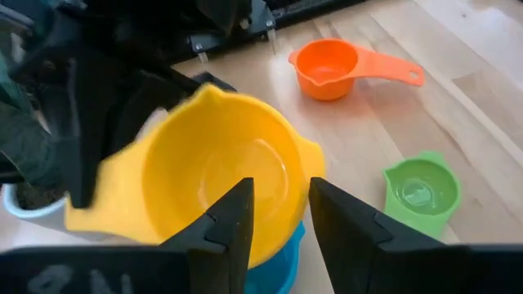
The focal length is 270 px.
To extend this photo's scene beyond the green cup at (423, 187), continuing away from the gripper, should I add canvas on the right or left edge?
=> Right.
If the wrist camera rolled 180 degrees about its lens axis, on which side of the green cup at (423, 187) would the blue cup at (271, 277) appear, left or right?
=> Right.
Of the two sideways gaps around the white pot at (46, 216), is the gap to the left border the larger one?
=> No.
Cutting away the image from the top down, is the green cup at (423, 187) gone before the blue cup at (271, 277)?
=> Yes.
